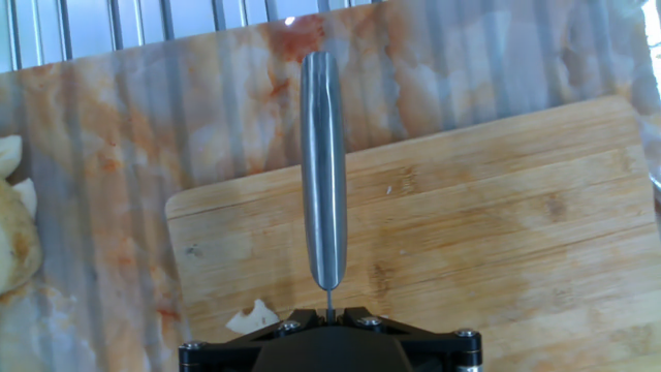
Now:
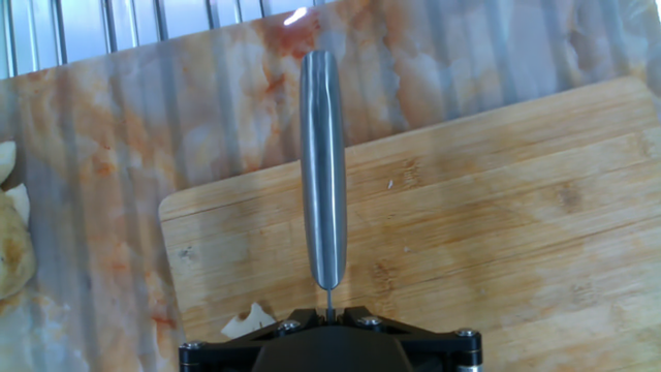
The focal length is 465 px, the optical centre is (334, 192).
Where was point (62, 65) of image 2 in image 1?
[67, 60]
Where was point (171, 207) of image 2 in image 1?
[178, 205]
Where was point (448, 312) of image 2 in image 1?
[439, 311]
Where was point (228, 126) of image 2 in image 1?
[233, 128]
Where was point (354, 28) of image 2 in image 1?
[358, 36]
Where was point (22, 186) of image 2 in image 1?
[29, 181]
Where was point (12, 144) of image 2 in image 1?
[18, 138]
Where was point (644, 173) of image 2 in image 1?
[625, 186]
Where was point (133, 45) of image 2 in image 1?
[139, 44]
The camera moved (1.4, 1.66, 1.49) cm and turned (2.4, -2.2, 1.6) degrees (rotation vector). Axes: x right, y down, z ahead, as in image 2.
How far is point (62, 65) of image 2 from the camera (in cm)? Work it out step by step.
In image 1: (67, 60)
Lens distortion: small
Without the rotation = (67, 60) rotated by (-2.4, 2.2, -1.6) degrees = (90, 90)
Disparity in x = 90 - 62 = 28 px
Pixels from centre = 90 - 334 = -244 px
Depth = (focal length × move right - pixels from centre × move ahead) / disparity = (465 × 1.4 - (-244) × 1.49) / 28 = (651 - (-363.56)) / 28 = 1014.56 / 28 = 36.2 cm
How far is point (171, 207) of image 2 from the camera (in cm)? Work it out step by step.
In image 1: (178, 205)
Lens distortion: small
Without the rotation = (178, 205) rotated by (-2.4, 2.2, -1.6) degrees = (198, 228)
Disparity in x = 198 - 171 = 27 px
Pixels from centre = 198 - 334 = -136 px
Depth = (focal length × move right - pixels from centre × move ahead) / disparity = (465 × 1.4 - (-136) × 1.49) / 27 = (651 - (-202.64)) / 27 = 853.64 / 27 = 31.6 cm
